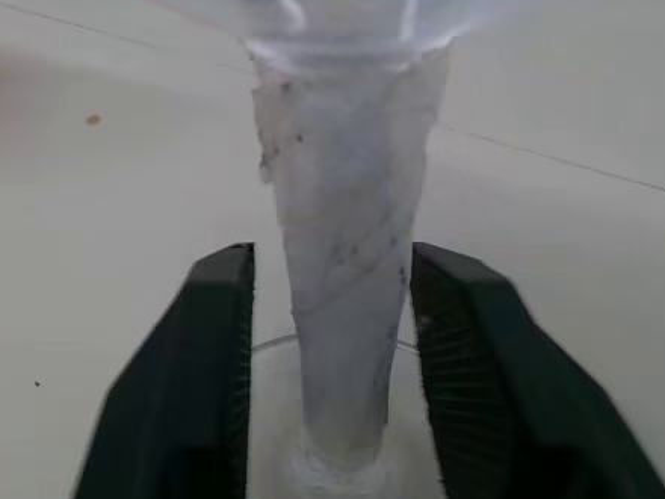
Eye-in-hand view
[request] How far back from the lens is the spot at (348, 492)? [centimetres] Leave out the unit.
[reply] 9.8
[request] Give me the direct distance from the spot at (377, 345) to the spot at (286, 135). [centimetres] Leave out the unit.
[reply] 3.3
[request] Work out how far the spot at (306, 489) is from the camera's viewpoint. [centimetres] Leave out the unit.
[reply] 9.9
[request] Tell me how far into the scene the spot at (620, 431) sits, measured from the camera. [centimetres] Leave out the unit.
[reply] 6.8
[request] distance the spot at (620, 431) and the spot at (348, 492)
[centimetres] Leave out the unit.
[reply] 4.6
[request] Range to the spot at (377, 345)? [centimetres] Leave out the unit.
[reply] 8.5
